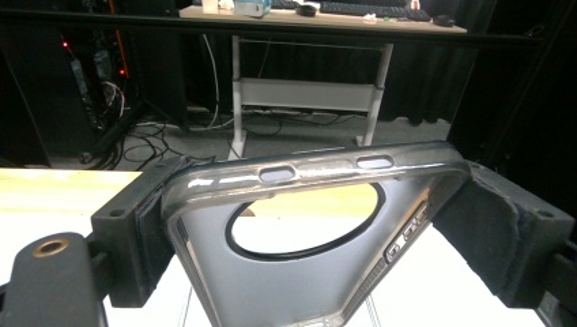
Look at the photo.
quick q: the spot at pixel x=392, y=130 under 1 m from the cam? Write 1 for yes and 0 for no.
0
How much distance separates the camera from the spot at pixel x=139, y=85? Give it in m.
1.78
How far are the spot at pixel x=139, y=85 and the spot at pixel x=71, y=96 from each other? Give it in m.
0.54
